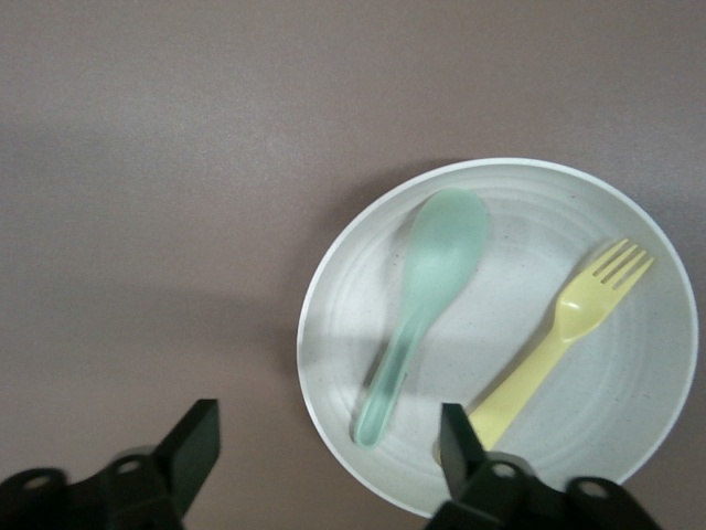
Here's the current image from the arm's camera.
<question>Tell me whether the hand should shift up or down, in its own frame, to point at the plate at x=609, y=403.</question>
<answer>Down</answer>
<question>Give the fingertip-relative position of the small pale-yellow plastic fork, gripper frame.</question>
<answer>Right 132 mm, up 40 mm and forward 64 mm</answer>
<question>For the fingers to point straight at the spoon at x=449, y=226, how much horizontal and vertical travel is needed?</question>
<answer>Right 56 mm and up 79 mm</answer>
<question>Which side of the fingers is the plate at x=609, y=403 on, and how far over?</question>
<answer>Right 153 mm</answer>
